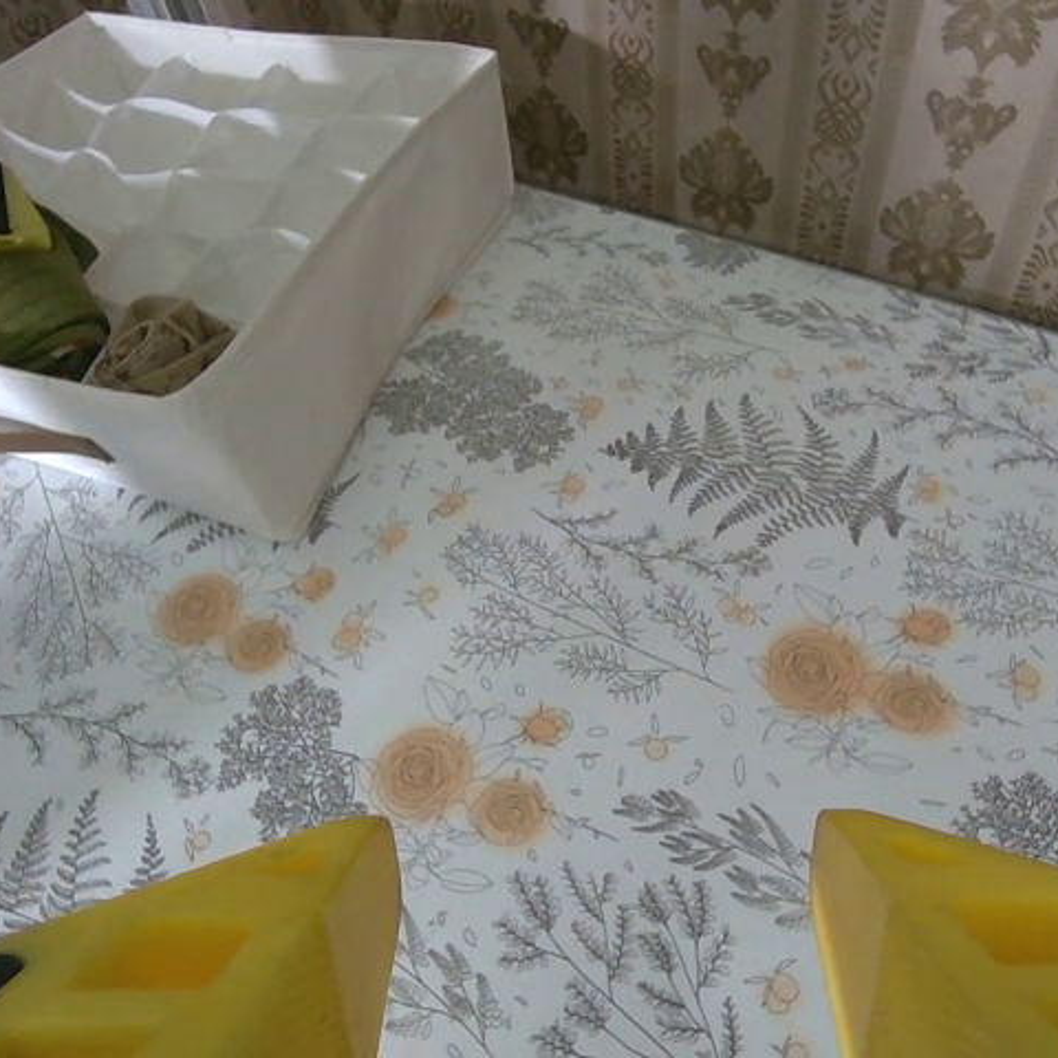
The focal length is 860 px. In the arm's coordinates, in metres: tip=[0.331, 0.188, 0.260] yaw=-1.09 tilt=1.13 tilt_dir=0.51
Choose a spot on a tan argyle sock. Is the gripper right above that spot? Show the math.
Tan argyle sock: pixel (159, 342)
Where the gripper would land: below the image
Error right in the image: about -0.205 m
Error up in the image: about 0.285 m
Image right, in the arm's axes = (cos(yaw), sin(yaw)) = (cos(-1.09), sin(-1.09)) = (0.462, -0.887)
Image up, in the arm's axes = (-sin(yaw), cos(yaw)) = (0.887, 0.462)
Move = error right * image right + error up * image up = -0.205 * (0.462, -0.887) + 0.285 * (0.887, 0.462) = (0.158, 0.314) m
Goal = tip + move = (0.331, 0.188) + (0.158, 0.314) = (0.489, 0.502) m
Distance to move = sqrt(0.158^2 + 0.314^2) = 0.352 m
Lined up (within 0.02 m)? 0.352 >= 0.02, so no
